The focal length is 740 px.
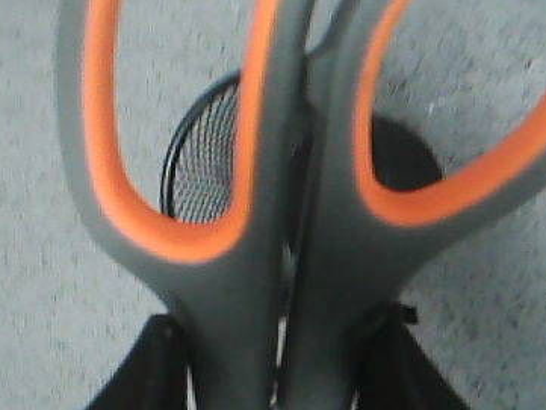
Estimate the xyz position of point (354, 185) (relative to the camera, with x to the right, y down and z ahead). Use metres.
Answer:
(0.012, -0.003, 0.108)

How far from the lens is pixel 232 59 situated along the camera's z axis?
0.387 meters

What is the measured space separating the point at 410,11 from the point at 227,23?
0.328 ft

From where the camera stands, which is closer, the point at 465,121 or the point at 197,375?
the point at 197,375

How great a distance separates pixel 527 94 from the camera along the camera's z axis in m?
0.317

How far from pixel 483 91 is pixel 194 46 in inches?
6.20

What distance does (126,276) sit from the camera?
1.338ft

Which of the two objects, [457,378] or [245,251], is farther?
[457,378]

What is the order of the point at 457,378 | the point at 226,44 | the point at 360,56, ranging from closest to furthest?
1. the point at 360,56
2. the point at 457,378
3. the point at 226,44

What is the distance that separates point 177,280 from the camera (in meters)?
0.114

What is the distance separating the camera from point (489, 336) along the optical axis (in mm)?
319

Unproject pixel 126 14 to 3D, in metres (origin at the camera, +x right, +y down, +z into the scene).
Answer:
(-0.084, -0.109, 0.421)

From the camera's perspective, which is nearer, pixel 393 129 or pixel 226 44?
pixel 393 129

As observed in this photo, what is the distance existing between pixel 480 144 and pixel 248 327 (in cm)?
23.3

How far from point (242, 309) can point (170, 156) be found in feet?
0.575

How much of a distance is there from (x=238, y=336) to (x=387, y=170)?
0.173m

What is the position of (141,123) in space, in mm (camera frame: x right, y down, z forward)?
(-73, -45, 411)

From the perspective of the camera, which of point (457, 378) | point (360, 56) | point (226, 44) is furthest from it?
point (226, 44)

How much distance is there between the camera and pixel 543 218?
0.311 metres

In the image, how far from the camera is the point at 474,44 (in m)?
0.329

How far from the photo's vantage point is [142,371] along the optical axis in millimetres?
95

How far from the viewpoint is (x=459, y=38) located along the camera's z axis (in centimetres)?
33.2

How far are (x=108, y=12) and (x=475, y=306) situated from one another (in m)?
0.255
